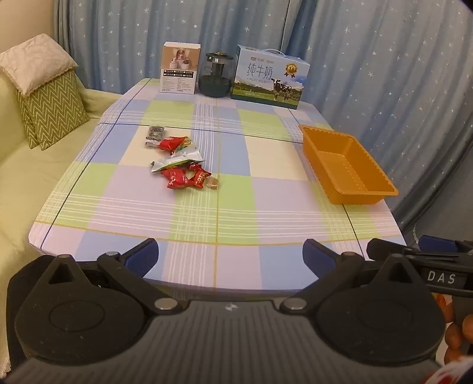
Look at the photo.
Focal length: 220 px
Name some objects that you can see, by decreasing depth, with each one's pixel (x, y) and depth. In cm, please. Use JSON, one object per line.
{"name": "blue star curtain", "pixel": [115, 45], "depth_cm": 101.7}
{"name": "blue milk carton box", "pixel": [266, 77], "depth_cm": 75.4}
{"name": "brown white cardboard box", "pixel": [180, 61], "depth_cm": 68.7}
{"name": "orange plastic basket", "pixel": [347, 173], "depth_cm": 57.8}
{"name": "silver green snack packet", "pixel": [155, 134], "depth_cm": 51.4}
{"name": "red snack packet", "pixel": [170, 144], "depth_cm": 48.3}
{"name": "silver green snack packet", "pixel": [191, 153], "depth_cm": 46.6}
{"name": "red snack packet", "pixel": [193, 166], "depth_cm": 45.6}
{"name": "red snack packet", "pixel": [197, 180], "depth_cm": 43.5}
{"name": "red snack packet", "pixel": [177, 178], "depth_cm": 40.6}

